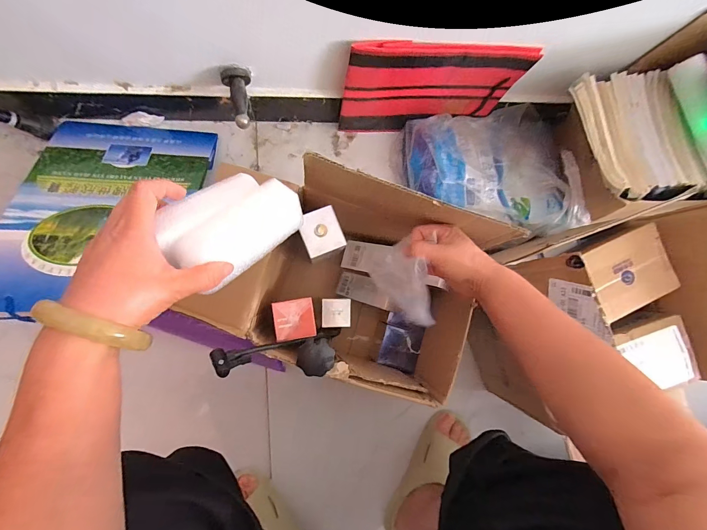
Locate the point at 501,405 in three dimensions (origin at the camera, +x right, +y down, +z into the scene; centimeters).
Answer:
(29.7, 28.2, 67.2)

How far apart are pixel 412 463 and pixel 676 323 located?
465 mm

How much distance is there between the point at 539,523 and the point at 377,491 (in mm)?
344

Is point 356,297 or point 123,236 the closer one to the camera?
point 123,236

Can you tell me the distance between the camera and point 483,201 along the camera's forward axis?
58.4 centimetres

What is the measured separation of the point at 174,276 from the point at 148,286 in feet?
0.063

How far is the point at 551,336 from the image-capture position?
0.974 ft

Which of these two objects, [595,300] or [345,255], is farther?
[345,255]

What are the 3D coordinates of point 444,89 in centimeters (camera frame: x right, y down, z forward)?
(15.2, -29.3, 55.7)

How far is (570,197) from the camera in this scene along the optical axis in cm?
58.3

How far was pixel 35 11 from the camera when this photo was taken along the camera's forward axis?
1.329 feet

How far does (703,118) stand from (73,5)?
2.847 ft

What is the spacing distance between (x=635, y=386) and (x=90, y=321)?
0.375 metres

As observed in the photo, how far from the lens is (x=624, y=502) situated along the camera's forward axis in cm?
23.9

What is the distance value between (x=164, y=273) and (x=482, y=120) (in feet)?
2.008

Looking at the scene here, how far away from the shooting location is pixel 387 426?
0.633 meters

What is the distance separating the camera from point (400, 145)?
646 mm

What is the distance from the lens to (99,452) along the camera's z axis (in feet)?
0.723

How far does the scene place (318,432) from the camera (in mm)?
619

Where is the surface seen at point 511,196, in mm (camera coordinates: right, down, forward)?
(291, -126, 618)

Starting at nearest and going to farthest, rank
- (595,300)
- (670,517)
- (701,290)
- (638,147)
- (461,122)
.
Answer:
(670,517), (595,300), (701,290), (638,147), (461,122)

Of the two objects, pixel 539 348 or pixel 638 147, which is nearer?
pixel 539 348

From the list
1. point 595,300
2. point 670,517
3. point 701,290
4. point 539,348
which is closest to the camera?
point 670,517
